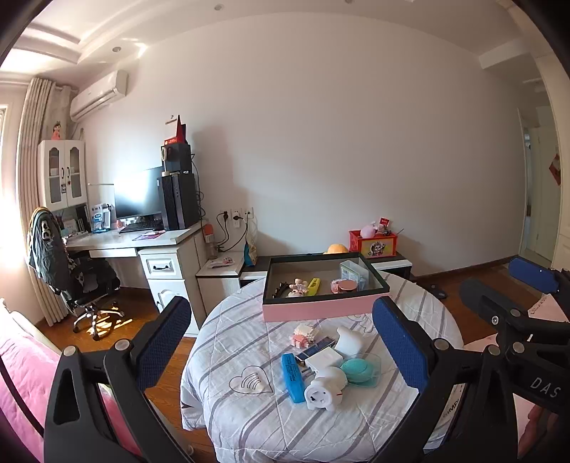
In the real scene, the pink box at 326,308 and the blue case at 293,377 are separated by 0.2 metres, point to point.
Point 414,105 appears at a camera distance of 1.4 metres.
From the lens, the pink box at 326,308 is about 0.4 metres away.
